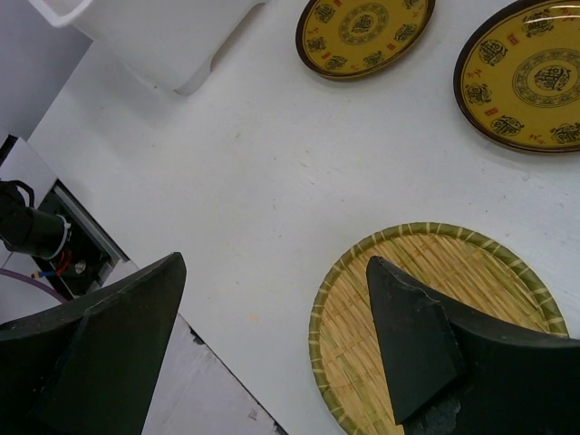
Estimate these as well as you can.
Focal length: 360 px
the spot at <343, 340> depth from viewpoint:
11.4 in.
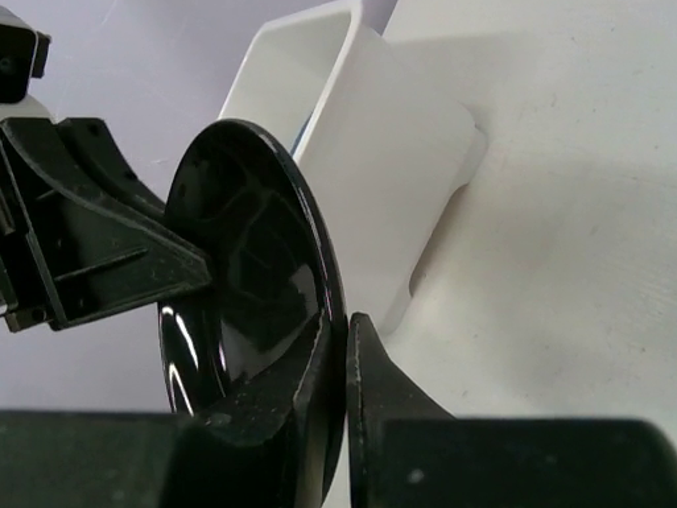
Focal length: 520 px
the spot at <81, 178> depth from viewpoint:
9.6 in.
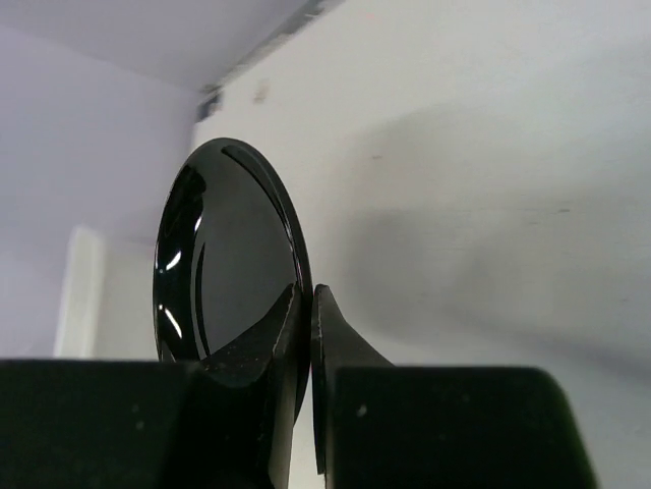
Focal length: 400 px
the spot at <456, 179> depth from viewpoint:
10.0 in.
